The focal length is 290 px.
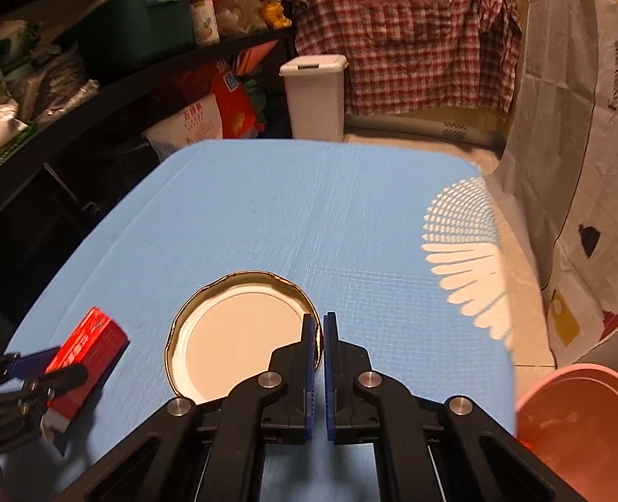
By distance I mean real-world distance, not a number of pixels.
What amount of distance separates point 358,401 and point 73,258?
370 millimetres

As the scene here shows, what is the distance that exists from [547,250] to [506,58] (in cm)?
67.3

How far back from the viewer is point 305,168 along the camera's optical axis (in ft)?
1.140

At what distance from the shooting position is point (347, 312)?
0.672 ft

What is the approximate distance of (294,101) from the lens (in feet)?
2.771

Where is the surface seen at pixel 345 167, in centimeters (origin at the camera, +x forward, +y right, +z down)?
(34.2, 4.4, -10.1)

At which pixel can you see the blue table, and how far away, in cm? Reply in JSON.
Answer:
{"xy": [318, 206], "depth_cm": 29.3}

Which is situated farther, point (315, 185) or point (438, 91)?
point (438, 91)

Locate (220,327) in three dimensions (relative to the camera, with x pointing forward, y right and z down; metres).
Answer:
(0.140, -0.045, 0.038)

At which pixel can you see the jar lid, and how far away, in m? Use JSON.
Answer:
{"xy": [237, 340], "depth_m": 0.135}

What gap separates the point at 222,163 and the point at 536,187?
2.454ft

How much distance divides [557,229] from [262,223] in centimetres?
60.1

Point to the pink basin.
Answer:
(604, 430)

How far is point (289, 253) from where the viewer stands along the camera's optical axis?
251 mm

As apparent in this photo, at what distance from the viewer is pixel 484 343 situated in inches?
6.64

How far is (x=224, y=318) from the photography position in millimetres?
143

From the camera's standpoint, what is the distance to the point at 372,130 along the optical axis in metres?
1.111

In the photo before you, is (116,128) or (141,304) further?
(116,128)

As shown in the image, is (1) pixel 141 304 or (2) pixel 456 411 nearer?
(2) pixel 456 411

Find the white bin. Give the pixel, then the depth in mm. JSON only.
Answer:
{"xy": [313, 102], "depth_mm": 841}

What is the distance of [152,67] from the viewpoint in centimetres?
36.3
